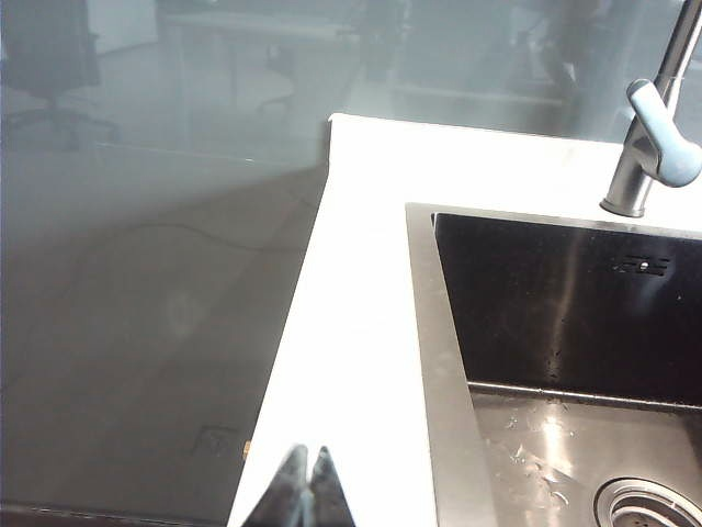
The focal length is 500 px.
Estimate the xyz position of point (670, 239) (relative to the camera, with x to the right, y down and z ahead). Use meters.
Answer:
(0.305, -0.024, 0.492)

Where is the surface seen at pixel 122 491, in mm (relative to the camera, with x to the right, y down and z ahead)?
(-421, 401, 886)

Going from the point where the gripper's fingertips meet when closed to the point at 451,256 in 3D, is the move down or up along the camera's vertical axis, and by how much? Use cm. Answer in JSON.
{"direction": "up", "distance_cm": 4.6}

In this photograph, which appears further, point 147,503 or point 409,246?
point 147,503

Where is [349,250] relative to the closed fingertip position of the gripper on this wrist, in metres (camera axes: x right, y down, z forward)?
(0.001, -0.049, 0.290)

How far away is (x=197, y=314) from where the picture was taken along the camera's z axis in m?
0.718

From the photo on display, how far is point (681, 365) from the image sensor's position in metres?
0.552

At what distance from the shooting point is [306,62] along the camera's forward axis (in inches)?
22.61

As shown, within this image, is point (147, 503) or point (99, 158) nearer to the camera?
point (99, 158)

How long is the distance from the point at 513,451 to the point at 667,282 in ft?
0.764

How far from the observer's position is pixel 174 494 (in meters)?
0.881

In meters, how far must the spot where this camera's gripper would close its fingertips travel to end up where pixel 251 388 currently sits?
0.712

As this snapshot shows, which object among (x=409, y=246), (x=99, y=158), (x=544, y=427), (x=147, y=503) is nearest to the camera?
(x=409, y=246)

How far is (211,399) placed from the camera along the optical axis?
78.1cm

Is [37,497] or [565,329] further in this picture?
[37,497]

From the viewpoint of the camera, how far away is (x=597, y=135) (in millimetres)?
596

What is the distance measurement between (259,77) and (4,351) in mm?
582

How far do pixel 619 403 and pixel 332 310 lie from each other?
44.3 centimetres

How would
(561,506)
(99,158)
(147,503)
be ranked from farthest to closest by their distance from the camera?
1. (147,503)
2. (99,158)
3. (561,506)

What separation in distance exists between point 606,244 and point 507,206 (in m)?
0.106

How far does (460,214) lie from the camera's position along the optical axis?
1.614 ft

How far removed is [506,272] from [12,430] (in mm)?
848

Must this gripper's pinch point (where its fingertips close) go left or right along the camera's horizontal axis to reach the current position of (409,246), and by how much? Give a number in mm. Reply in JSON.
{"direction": "right", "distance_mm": 49}

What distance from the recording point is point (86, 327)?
0.736m

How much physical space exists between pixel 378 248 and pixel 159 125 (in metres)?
0.364

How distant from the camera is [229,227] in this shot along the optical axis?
2.170 feet

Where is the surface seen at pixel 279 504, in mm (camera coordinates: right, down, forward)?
(-13, 38, 79)
